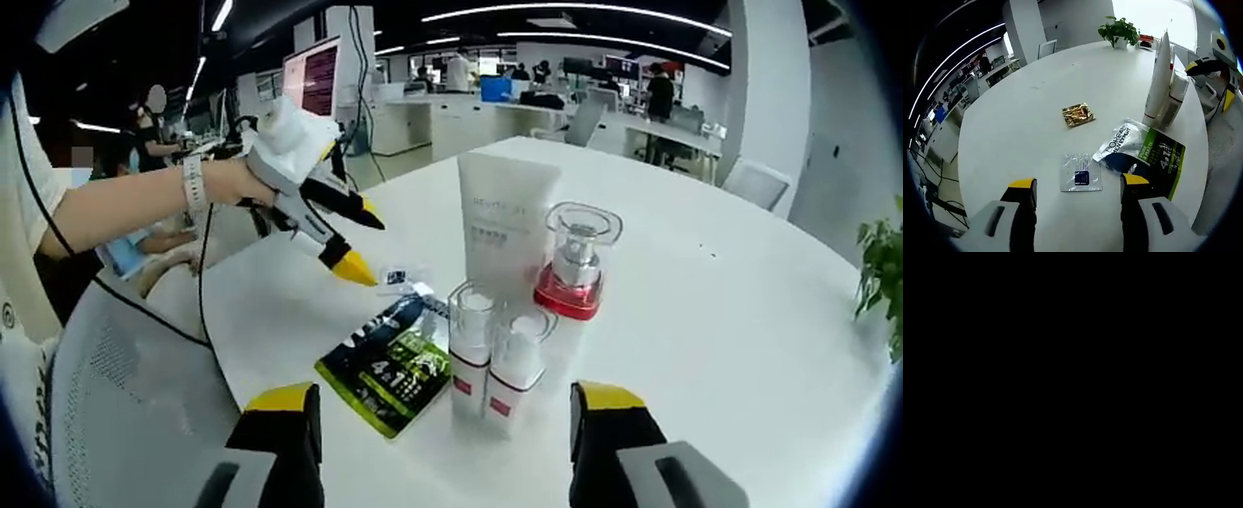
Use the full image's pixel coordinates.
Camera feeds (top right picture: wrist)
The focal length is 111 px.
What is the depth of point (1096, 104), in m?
0.265
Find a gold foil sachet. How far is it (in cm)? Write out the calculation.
Position in the image: (1078, 114)
Edge pixels: (1064, 119), (1090, 110)
Size in the image = sqrt((1090 - 1064)**2 + (119 - 110)**2) = 28 px
Physical size ~ 6.0 cm
Depth = focal length * physical size / size in the image = 111 * 6.0 / 28 = 23.8 cm
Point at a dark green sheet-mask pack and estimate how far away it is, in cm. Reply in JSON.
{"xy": [1143, 154], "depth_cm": 15.8}
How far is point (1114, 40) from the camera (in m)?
0.699
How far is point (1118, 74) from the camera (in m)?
0.365
